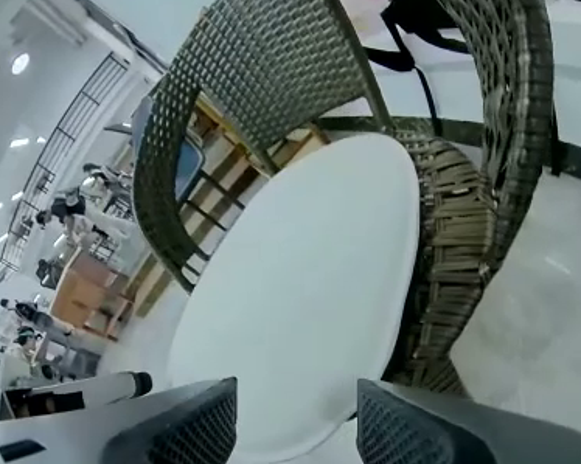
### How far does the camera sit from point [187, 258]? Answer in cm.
40.0 centimetres.

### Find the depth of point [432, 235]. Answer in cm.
Depth: 16.9 centimetres.

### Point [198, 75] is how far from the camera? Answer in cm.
That's 38.4 centimetres.

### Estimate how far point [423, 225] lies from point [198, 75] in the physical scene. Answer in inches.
Somewhere around 17.4 inches.

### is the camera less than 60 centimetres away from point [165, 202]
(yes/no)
Yes

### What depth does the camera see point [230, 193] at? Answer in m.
About 1.605 metres from the camera.

